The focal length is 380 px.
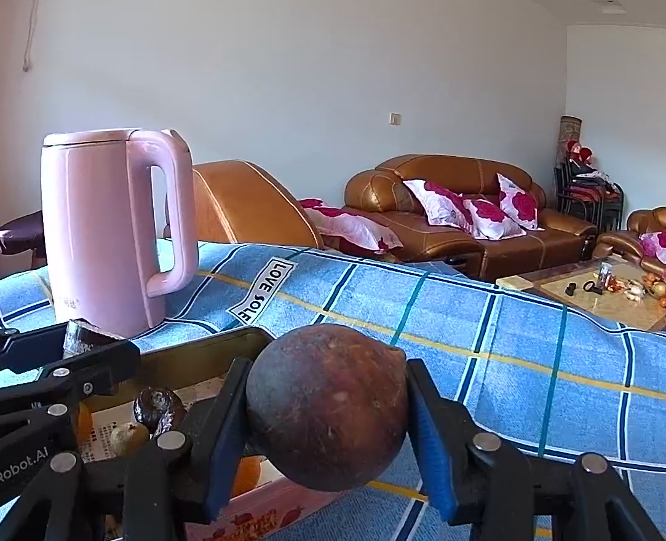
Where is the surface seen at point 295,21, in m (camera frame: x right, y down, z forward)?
(-0.235, -1.611, 2.049)

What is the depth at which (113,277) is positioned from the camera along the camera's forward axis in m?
0.330

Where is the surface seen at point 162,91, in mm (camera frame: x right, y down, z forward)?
(-985, -1043, 1857)

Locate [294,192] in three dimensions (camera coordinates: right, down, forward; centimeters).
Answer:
(-25.4, -51.1, 244.1)

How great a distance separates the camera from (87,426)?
212 mm

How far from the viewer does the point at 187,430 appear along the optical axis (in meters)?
0.077

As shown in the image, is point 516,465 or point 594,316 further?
point 594,316

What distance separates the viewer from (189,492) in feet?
0.200

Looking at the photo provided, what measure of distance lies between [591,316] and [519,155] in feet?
11.652

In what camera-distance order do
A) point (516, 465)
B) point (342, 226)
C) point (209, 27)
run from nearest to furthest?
1. point (516, 465)
2. point (342, 226)
3. point (209, 27)

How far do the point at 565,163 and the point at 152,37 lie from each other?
375.4 cm

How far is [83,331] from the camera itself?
0.148 meters

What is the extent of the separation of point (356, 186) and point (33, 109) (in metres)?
2.142

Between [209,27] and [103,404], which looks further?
[209,27]

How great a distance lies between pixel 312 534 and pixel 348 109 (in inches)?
101.37

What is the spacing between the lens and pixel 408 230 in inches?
78.17

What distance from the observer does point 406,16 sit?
2.360 m

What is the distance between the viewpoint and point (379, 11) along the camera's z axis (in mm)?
2259

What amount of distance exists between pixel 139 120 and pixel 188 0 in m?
0.807

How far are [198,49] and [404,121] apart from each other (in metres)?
1.548

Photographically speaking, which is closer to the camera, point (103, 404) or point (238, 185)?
point (103, 404)

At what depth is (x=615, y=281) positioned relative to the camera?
55.65 inches

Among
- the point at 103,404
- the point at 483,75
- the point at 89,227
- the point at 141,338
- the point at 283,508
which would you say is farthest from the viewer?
the point at 483,75
